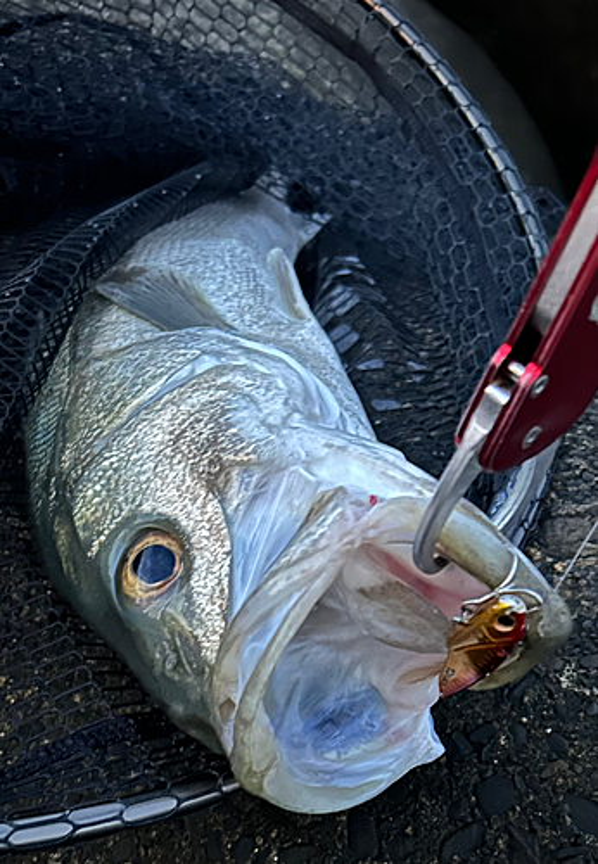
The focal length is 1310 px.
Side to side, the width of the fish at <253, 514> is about 4.9 inches.
